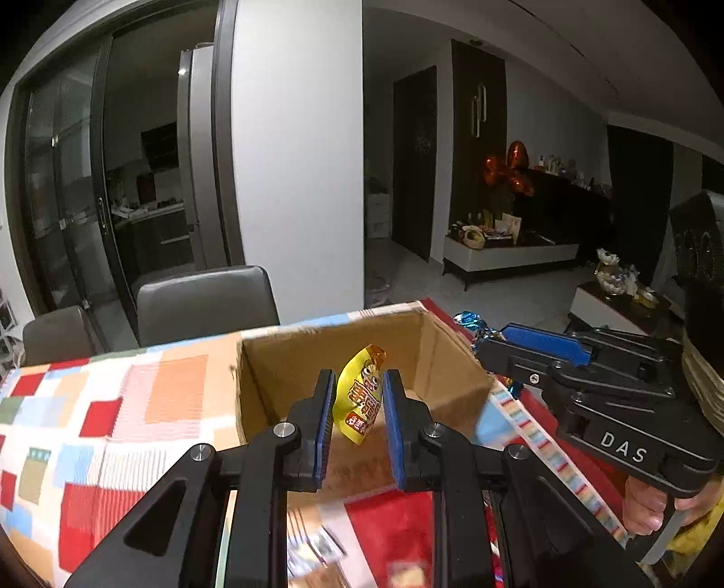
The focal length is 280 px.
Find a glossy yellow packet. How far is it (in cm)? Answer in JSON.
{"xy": [362, 398], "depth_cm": 11.5}
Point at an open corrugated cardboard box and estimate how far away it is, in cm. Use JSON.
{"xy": [290, 362], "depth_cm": 32.3}
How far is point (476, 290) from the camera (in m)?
2.328
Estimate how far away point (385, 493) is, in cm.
27.9
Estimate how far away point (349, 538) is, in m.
0.227
